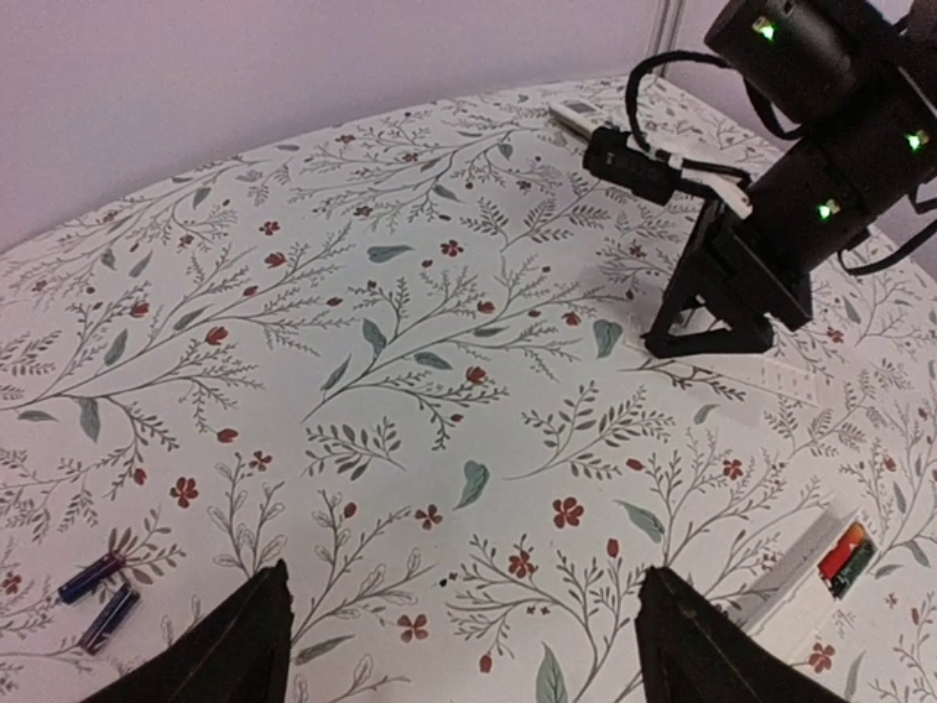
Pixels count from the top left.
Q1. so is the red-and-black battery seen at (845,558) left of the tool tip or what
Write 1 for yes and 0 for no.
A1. 0

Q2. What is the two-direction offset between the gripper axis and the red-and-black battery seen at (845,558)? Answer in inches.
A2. right 7.9, down 3.9

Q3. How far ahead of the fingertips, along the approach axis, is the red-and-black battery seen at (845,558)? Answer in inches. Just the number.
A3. 2.6

